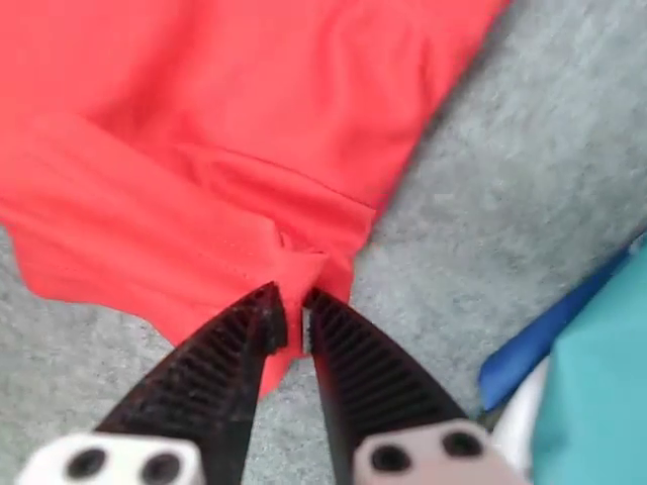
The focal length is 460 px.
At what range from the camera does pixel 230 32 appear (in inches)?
6.01

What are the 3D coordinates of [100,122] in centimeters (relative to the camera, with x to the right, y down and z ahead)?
(-7.5, -3.9, 15.9)

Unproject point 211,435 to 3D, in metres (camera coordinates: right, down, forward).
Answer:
(-0.019, 0.035, 0.081)

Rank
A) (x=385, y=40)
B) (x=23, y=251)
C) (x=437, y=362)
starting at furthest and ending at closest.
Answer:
(x=437, y=362)
(x=23, y=251)
(x=385, y=40)

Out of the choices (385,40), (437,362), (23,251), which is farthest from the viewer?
(437,362)

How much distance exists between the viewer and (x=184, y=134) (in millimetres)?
163

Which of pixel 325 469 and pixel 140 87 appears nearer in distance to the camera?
pixel 140 87

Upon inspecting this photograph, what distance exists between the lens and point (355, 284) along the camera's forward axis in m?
0.18

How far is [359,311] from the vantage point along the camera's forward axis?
188mm

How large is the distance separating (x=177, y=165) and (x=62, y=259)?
55 mm

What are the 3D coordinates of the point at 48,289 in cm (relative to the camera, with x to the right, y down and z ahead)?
(-10.6, 2.1, 18.1)

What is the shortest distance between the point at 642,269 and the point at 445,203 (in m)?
0.07

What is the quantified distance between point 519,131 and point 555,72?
0.02 m

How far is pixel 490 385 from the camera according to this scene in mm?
184

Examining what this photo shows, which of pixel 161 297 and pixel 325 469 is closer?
pixel 161 297

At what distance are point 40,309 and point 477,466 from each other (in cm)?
18.0

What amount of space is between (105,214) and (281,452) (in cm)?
13.2

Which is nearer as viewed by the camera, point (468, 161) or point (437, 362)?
point (468, 161)

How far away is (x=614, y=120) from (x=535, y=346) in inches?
3.45

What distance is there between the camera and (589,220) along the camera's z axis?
0.578 feet

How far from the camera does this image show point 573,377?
0.15 meters

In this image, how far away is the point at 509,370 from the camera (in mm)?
181

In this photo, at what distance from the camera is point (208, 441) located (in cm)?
8.0
